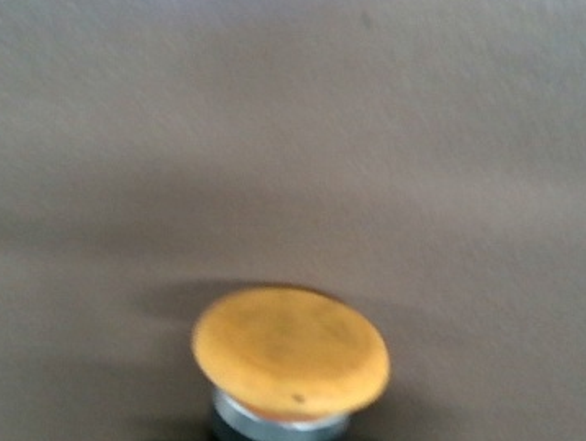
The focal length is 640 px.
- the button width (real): 0.039 m.
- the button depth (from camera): 0.119 m.
